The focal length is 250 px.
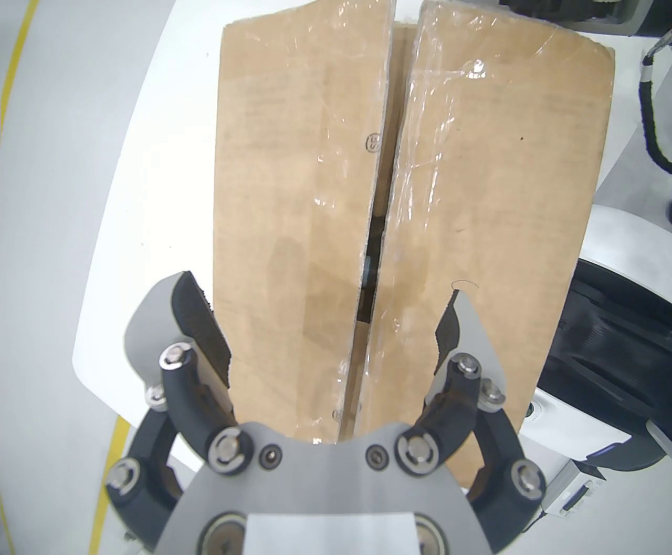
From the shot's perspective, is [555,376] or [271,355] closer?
[271,355]

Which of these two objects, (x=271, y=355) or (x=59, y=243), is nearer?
(x=271, y=355)

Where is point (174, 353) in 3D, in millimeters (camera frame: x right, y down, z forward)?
(-48, 23, 77)

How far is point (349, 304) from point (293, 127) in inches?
4.79

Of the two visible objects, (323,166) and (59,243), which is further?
(59,243)

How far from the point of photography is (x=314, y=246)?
0.562ft

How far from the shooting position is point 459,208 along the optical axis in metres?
0.15

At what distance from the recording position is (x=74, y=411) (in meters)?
1.45

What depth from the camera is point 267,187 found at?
0.17m

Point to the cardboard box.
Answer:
[473,184]

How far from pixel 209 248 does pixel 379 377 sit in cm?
30.9

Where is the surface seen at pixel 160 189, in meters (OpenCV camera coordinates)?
(-0.251, -0.139, 0.371)

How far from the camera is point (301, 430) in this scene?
205mm

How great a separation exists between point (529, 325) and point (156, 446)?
7.76 inches

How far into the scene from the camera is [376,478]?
53 millimetres

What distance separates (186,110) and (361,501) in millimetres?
455

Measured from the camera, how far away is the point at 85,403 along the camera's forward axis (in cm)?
140.7

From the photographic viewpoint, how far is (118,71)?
100.1 cm
